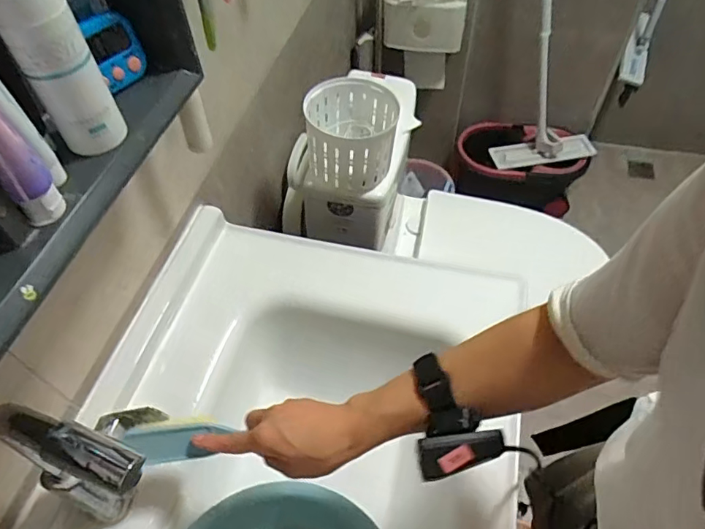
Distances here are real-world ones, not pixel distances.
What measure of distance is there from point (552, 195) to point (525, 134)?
0.854 ft

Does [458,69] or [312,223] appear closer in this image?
[312,223]

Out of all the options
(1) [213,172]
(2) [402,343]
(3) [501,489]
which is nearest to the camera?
(3) [501,489]

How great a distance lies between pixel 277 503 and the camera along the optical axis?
2.003 feet

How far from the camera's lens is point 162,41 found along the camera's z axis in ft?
1.455

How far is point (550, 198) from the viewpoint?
1.806 meters

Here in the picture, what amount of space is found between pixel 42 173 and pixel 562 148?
171.5 cm

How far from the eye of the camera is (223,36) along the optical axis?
30.63 inches

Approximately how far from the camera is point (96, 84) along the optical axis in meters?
0.373

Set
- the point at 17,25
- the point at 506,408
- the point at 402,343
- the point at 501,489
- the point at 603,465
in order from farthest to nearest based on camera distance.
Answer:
the point at 402,343, the point at 501,489, the point at 603,465, the point at 506,408, the point at 17,25

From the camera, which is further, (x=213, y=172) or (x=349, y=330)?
(x=213, y=172)

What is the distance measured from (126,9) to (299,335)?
1.560ft

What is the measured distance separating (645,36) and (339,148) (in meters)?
1.438

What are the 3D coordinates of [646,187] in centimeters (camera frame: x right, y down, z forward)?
(122.4, -32.1, 212.1)

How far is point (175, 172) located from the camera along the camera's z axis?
0.685 meters

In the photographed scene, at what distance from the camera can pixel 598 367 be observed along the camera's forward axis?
36.3cm

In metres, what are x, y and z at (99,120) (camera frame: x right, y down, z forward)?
(-0.194, -0.110, 0.383)

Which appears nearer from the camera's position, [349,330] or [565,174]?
[349,330]

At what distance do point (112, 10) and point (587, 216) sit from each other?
204.1cm

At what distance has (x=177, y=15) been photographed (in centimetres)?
43.1

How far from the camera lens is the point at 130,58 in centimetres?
43.9

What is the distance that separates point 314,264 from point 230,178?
25.9 cm

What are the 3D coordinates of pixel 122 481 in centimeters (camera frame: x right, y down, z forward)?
(-15.0, 14.1, 32.5)
